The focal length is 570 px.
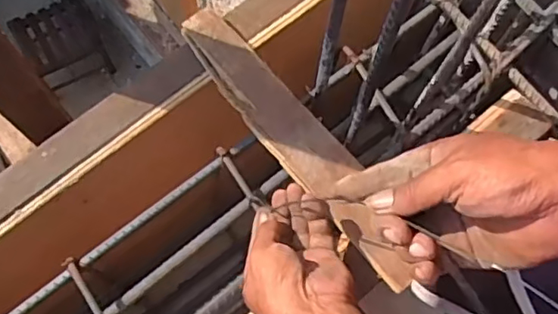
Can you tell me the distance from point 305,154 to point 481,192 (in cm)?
22.5

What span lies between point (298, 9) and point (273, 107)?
4.76 inches

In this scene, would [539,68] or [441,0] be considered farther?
[539,68]

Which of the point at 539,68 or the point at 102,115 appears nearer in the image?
the point at 102,115

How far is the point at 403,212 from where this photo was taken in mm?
375

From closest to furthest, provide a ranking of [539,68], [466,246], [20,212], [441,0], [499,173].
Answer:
[499,173], [466,246], [20,212], [441,0], [539,68]

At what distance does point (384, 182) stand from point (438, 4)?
0.331m

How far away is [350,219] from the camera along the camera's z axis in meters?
0.526

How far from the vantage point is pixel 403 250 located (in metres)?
0.381

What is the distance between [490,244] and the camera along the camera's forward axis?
37.4 cm

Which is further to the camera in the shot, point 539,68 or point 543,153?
point 539,68

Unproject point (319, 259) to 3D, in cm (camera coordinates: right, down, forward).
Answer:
(3.4, 8.5, 48.3)

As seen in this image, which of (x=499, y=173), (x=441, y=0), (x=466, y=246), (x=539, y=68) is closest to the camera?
(x=499, y=173)

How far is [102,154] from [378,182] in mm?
284

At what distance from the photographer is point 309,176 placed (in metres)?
0.538

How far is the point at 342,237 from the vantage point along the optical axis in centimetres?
53.4

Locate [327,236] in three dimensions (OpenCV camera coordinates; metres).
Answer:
(0.042, 0.068, 0.494)

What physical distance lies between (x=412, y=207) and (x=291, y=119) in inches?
8.19

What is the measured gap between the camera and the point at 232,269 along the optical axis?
35.26 inches

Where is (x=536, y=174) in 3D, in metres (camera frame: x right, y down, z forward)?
(0.149, 0.010, 0.332)

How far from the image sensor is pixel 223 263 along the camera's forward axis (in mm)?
902

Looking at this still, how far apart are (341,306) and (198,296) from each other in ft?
1.672

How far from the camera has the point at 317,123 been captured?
55.2 centimetres
